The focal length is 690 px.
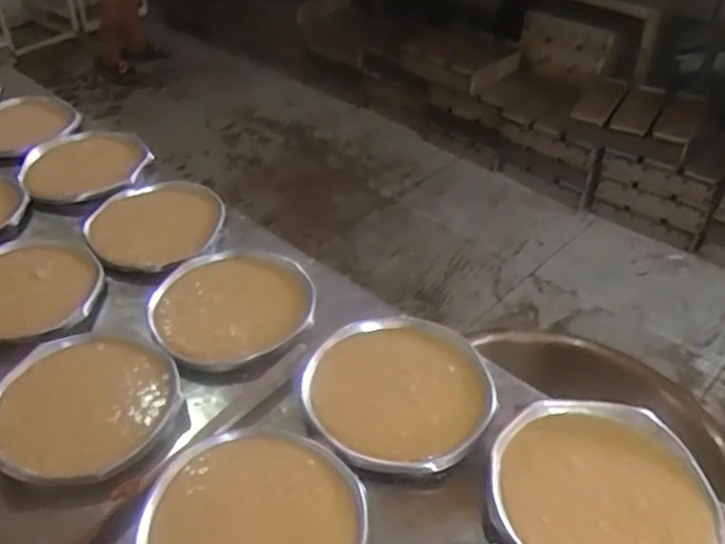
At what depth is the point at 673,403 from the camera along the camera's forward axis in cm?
138.3

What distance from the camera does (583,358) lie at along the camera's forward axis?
5.062ft

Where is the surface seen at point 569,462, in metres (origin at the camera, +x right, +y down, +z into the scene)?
(0.199, 0.184, 0.678)

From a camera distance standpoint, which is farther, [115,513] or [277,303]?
[277,303]

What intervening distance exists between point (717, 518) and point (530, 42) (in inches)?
90.05

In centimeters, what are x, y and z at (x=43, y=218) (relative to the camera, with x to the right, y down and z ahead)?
(-48.0, -8.0, 102.7)

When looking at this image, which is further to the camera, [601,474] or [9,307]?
[9,307]

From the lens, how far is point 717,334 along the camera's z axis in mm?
2070

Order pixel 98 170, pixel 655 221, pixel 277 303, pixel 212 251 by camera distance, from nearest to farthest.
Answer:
pixel 277 303
pixel 212 251
pixel 98 170
pixel 655 221

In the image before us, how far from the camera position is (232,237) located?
1.002 m

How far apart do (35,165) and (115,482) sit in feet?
2.154

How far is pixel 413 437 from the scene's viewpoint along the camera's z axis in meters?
0.700

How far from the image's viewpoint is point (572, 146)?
96.53 inches

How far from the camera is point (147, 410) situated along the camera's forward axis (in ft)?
2.374

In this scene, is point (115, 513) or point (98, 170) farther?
point (98, 170)

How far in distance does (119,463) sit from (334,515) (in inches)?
8.91

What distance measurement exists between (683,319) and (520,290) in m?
0.474

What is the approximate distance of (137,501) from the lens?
0.654 m

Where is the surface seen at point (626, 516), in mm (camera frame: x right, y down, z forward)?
(238, 221, 638)

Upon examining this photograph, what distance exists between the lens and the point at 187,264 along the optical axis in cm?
90.7

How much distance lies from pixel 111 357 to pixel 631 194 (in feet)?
6.843

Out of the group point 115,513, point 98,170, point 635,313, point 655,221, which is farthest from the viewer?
point 655,221

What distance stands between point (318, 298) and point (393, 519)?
0.315 m
